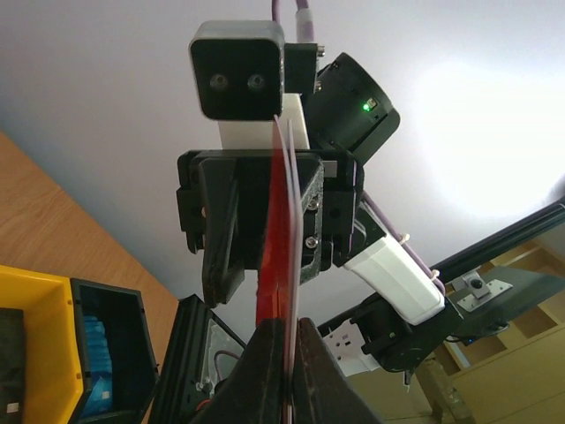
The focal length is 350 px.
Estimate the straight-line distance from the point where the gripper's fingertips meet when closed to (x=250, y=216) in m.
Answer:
0.11

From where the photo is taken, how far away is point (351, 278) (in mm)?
838

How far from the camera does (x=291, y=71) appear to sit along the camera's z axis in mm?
167

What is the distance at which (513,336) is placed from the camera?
11.166 ft

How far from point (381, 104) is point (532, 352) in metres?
3.94

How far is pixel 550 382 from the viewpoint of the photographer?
284.3cm

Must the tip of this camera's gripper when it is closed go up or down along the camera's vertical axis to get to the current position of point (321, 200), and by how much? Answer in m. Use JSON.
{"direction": "up", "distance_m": 0.041}

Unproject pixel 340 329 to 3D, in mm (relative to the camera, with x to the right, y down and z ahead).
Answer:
(88, 169, 502)

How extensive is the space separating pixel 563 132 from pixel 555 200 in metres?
0.17

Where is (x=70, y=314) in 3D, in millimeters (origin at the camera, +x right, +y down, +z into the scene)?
(-249, 120, 407)

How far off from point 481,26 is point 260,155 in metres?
0.61

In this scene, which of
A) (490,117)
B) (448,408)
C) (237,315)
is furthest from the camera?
(448,408)

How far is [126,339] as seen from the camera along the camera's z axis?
50.6 centimetres

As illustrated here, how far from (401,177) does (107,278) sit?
0.60 m

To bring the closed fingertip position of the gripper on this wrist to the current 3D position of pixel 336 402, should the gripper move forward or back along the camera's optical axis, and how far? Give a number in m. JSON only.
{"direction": "back", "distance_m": 0.041}

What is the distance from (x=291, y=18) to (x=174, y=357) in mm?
638

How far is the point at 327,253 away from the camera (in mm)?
203

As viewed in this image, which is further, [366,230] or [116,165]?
[116,165]

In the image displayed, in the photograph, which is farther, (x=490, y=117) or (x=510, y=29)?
(x=490, y=117)

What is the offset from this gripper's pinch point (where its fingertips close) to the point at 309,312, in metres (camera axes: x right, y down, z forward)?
(0.074, 0.217, 0.783)

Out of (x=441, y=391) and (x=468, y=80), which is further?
(x=441, y=391)

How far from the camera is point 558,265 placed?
3486 mm

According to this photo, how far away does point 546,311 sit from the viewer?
11.297 ft

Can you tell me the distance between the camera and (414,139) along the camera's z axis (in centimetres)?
67.8

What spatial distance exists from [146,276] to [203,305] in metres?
0.18

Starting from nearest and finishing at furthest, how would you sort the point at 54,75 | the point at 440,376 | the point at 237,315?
the point at 54,75
the point at 237,315
the point at 440,376

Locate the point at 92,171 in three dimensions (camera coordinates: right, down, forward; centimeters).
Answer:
(-36.5, -8.0, 66.8)
